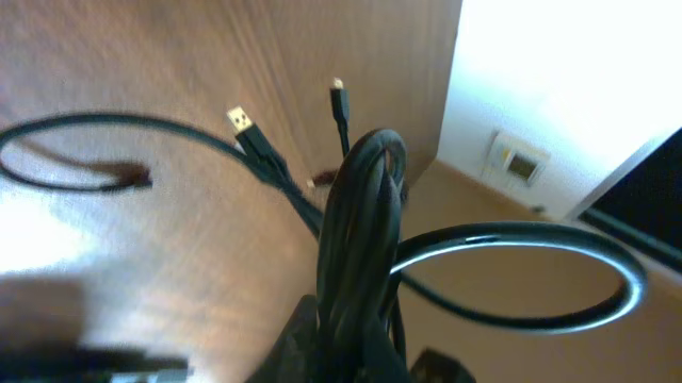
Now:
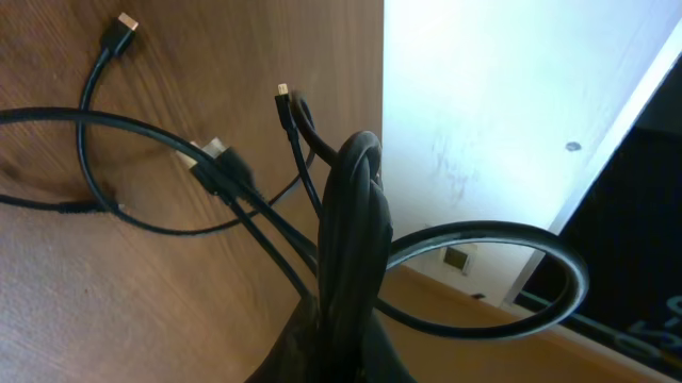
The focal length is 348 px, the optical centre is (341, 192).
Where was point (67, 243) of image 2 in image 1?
[137, 110]
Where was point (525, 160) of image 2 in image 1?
[644, 51]
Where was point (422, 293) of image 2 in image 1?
[478, 200]
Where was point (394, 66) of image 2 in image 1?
out of view
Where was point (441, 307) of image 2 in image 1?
[496, 216]
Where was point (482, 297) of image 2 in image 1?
[543, 210]
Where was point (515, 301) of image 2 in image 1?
[579, 217]
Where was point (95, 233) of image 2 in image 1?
[162, 102]
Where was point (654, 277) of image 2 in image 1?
out of view
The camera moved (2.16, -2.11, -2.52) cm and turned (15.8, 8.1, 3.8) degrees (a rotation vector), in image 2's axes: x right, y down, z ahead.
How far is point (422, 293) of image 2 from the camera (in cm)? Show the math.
Match in image 1: (478, 200)
Lens distortion: small
Corrected for the turn = (478, 200) rotated by (-15.8, -8.1, -3.8) degrees = (431, 289)
Disparity in x = 431 - 422 = 9 px, too small to triangulate
Depth by eye ≈ 101.4 cm
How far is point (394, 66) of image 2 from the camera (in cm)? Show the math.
Match in image 1: out of view, so can't triangulate
Depth by eye ≈ 61.9 cm
